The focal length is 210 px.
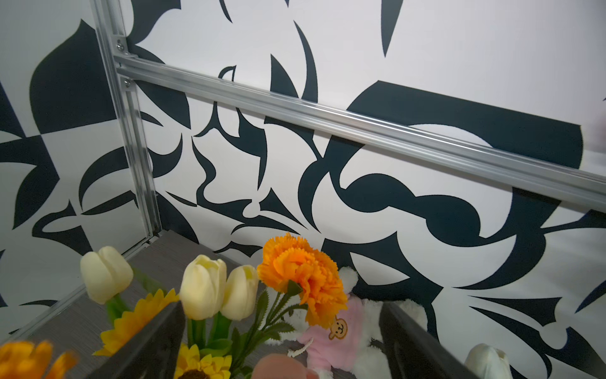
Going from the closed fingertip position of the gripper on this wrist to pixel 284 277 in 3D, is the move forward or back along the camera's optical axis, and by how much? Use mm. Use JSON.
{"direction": "forward", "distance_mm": 63}

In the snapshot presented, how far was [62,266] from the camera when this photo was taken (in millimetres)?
444

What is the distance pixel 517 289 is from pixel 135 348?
0.504 meters

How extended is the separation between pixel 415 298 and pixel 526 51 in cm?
39.0

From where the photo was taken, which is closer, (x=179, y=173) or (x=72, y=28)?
(x=72, y=28)

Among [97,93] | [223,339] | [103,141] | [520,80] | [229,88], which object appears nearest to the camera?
[223,339]

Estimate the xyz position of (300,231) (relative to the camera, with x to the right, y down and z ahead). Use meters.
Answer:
(0.019, 0.084, 0.470)

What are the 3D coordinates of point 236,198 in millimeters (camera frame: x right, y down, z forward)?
(-129, 16, 496)

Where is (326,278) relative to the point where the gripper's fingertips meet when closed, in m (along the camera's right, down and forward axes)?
(0.026, 0.011, 0.066)

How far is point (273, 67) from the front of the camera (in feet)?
1.110

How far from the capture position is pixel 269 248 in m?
0.173

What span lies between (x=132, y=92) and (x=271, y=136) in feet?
1.056

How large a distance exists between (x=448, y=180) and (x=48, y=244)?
2.377 feet

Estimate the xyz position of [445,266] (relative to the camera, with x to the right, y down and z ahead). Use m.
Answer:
(0.270, 0.123, 0.370)

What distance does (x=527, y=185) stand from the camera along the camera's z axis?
25.4 cm

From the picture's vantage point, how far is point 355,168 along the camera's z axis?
0.365 m

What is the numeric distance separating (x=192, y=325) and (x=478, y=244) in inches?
16.27

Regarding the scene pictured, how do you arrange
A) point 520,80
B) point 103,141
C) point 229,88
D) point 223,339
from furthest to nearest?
point 103,141 > point 229,88 > point 520,80 > point 223,339

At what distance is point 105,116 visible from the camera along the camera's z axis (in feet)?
1.432

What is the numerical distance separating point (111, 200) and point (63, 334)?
25.4 cm

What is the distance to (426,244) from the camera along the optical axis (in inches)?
14.56

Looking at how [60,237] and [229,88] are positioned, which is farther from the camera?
[60,237]

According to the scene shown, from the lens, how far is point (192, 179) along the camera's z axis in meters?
0.517

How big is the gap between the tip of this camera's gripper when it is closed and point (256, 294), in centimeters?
10.0

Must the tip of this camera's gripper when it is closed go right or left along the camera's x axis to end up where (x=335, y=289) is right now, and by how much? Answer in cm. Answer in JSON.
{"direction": "right", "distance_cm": 3.3}

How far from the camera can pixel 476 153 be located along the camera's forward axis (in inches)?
10.33

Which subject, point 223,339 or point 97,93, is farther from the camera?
point 97,93
